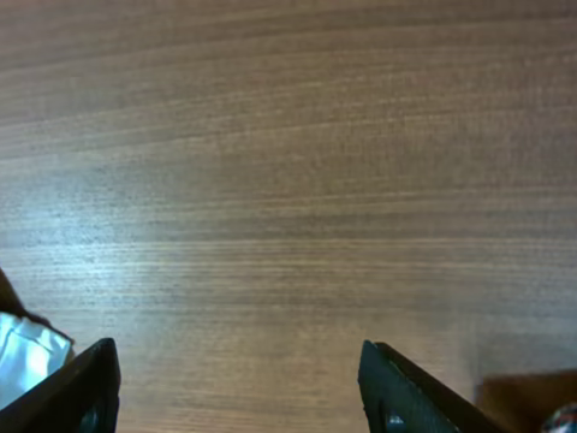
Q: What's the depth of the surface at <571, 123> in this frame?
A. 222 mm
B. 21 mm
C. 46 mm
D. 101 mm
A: A
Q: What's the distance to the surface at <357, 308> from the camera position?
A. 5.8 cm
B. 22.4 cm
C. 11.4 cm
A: B
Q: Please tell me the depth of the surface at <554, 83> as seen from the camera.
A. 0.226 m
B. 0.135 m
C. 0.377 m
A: A
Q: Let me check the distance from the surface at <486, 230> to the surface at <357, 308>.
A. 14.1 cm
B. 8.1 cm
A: B
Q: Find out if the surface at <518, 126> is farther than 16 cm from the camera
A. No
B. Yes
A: B
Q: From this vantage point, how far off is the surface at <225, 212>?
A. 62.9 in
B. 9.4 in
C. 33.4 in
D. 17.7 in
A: B
